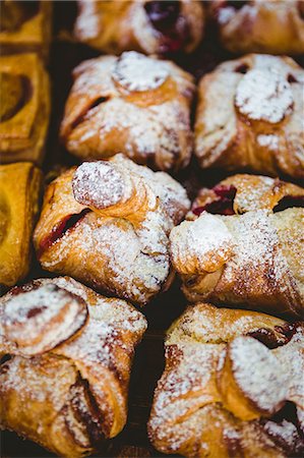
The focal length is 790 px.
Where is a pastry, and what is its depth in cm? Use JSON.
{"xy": [111, 226], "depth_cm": 51.8}
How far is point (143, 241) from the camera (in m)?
0.52
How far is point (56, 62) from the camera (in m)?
0.67
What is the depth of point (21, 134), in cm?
58.1
